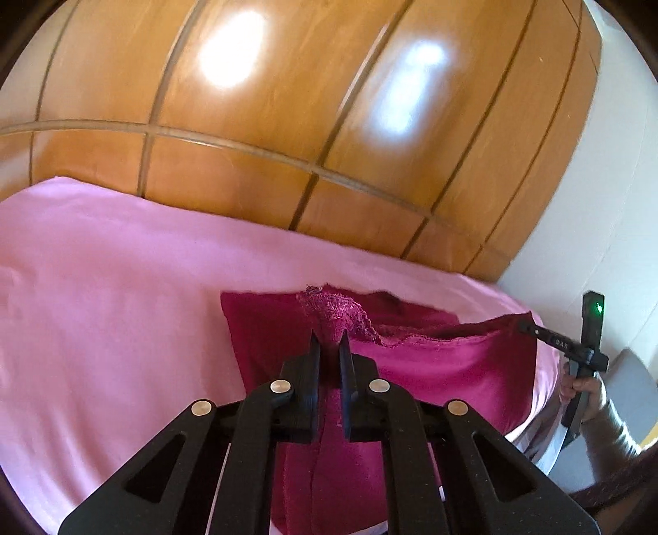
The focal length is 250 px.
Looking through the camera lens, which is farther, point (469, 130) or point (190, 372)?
point (469, 130)

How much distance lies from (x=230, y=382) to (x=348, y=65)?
580 mm

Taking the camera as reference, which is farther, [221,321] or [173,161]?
[173,161]

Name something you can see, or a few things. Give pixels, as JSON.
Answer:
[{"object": "pink quilted bedspread", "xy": [103, 309]}, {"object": "magenta knit garment", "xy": [432, 371]}]

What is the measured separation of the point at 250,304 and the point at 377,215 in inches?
18.45

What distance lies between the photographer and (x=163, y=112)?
0.34m

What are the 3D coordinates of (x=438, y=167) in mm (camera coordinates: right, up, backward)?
(304, 301, -620)

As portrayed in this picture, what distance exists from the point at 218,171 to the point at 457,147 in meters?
0.62

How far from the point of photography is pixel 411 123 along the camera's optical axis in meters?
0.51

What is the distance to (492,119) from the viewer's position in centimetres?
54.2

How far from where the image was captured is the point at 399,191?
0.64 m

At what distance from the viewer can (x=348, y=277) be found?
0.55 m

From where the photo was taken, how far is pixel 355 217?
651 millimetres

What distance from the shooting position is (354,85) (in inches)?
16.65

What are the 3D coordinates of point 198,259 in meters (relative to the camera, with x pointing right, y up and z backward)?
(-0.216, 0.026, -0.378)

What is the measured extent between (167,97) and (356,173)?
457mm

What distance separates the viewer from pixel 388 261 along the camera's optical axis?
2.327 ft
